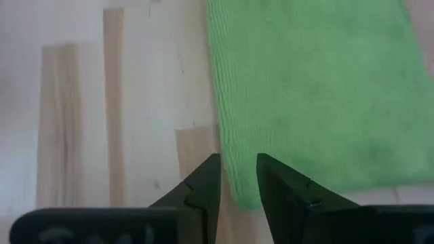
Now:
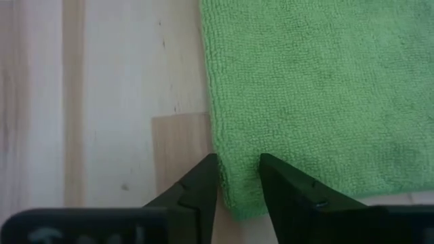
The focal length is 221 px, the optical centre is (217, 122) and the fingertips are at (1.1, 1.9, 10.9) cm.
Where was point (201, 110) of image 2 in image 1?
[214, 123]
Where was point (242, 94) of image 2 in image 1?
[244, 108]
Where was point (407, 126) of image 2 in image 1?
[383, 129]
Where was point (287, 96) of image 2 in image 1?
[281, 109]
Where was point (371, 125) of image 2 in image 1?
[352, 129]
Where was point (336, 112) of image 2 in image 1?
[322, 120]
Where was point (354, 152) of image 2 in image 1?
[338, 152]
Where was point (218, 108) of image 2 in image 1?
[225, 119]
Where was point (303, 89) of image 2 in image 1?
[295, 102]
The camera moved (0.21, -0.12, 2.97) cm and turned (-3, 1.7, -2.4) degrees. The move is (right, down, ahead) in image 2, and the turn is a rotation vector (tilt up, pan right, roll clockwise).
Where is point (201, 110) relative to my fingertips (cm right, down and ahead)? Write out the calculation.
In image 1: (214, 123)
Lens distortion: small
With the camera's turn undone = (214, 123) rotated by (3, -1.7, 2.4) degrees = (208, 111)
Disparity in x = 208 - 201 = 7 px, too small to triangulate
Estimated depth ~ 11.7 cm
Right of the camera = (x - centre x) * depth / focal length = (201 - 217) * 11.7 / 221 = -0.8 cm
Down from the camera = (y - centre y) * depth / focal length = (110 - 122) * 11.7 / 221 = -0.6 cm
Offset = (right, down, depth) - fingertips = (-0.8, -0.6, 11.7) - (1.1, 1.9, 10.9) = (-1.9, -2.5, 0.8) cm
Would the fingertips close on that exact spot? no
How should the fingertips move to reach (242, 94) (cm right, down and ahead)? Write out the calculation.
In image 1: (244, 108)
Lens distortion: small
With the camera's turn undone = (244, 108) rotated by (3, -1.7, 2.4) degrees = (238, 97)
Disparity in x = 238 - 242 = -4 px, too small to triangulate
Estimated depth ~ 11.9 cm
Right of the camera = (x - centre x) * depth / focal length = (242 - 217) * 11.9 / 221 = 1.3 cm
Down from the camera = (y - centre y) * depth / focal length = (94 - 122) * 11.9 / 221 = -1.5 cm
Offset = (right, down, depth) - fingertips = (1.3, -1.5, 11.9) - (1.1, 1.9, 10.9) = (0.2, -3.4, 1.0) cm
Would the fingertips close on that exact spot? no
